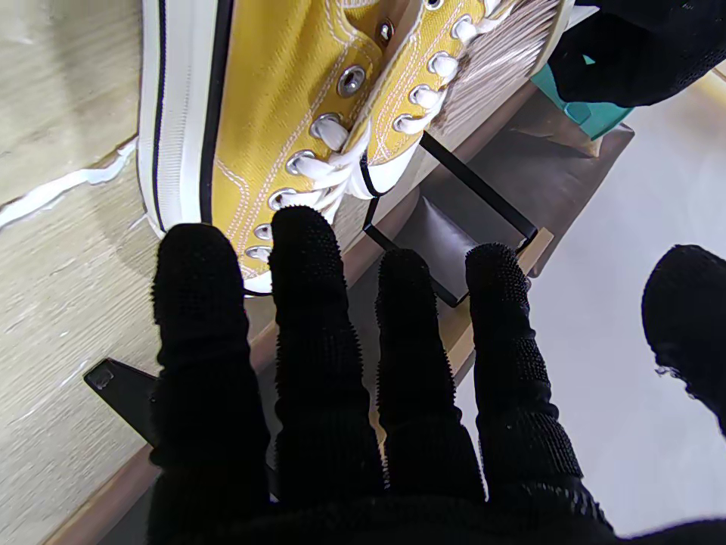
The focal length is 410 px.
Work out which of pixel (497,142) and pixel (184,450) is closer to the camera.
pixel (184,450)
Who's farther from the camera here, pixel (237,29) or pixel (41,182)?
pixel (41,182)
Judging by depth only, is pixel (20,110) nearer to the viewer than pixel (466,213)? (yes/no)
yes
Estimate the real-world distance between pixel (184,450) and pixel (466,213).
563 mm
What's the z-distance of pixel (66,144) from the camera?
136 mm
